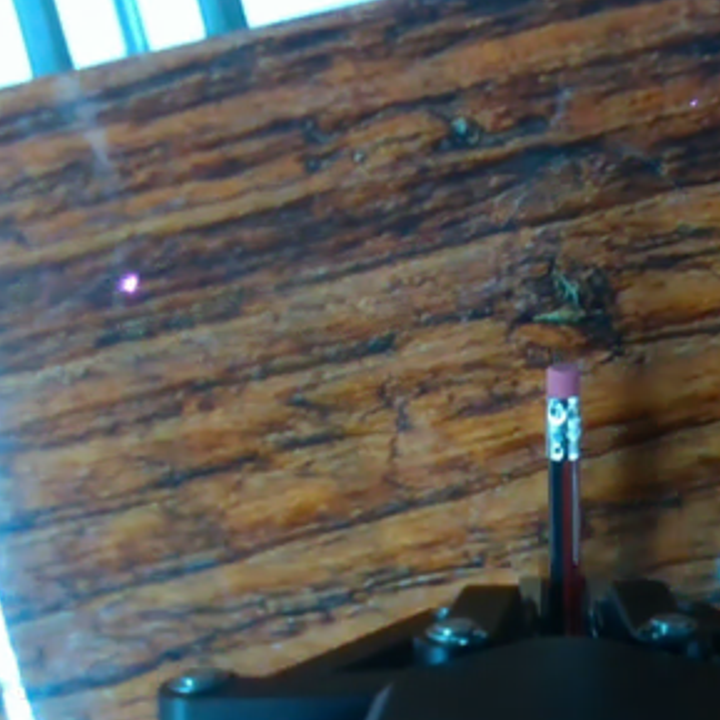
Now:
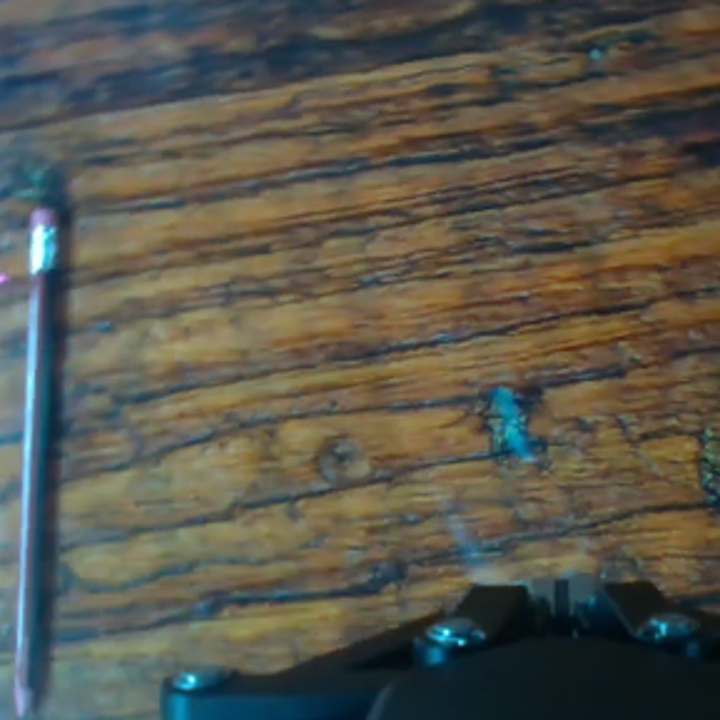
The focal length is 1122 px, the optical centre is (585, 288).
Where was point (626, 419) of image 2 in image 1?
out of view
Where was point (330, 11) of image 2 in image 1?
out of view
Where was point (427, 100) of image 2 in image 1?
out of view
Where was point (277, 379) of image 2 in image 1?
out of view
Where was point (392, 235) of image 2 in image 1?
out of view
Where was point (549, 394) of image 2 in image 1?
out of view
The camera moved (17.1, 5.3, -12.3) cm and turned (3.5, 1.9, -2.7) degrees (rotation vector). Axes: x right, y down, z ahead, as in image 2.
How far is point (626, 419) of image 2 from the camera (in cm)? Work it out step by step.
In image 1: out of view, so can't triangulate
Depth ~ 39.0 cm
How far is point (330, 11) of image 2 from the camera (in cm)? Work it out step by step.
In image 1: out of view, so can't triangulate
Depth ~ 37.4 cm
